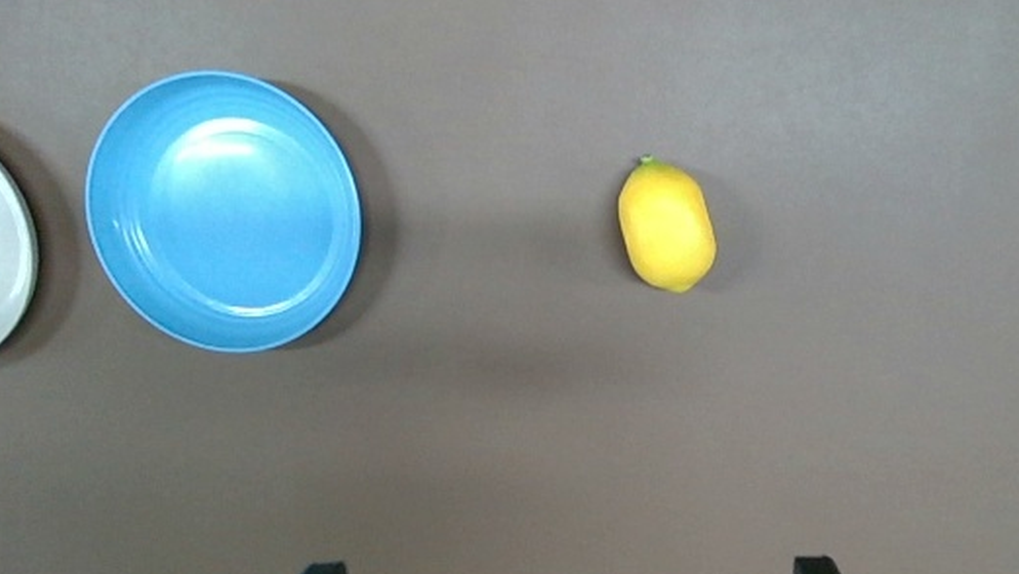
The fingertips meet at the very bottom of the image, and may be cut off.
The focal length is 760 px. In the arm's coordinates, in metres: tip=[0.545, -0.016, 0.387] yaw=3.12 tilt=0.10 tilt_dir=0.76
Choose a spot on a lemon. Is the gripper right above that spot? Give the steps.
Lemon: at (664, 217)
Where the gripper would land: (639, 278)
Error right in the image ≈ 0.019 m
Error up in the image ≈ 0.048 m
Image right, in the arm's axes = (cos(yaw), sin(yaw)) = (cos(3.12), sin(3.12)) = (-1.000, 0.022)
Image up, in the arm's axes = (-sin(yaw), cos(yaw)) = (-0.022, -1.000)
Move = error right × image right + error up × image up = 0.019 × (-1.000, 0.022) + 0.048 × (-0.022, -1.000) = (-0.020, -0.048) m
Goal = tip + move = (0.545, -0.016) + (-0.020, -0.048) = (0.525, -0.064) m
Length of the move = √((-0.020)² + (-0.048)²) = 0.052 m
Lined up (within 0.02 m)? 0.052 ≥ 0.02, so no
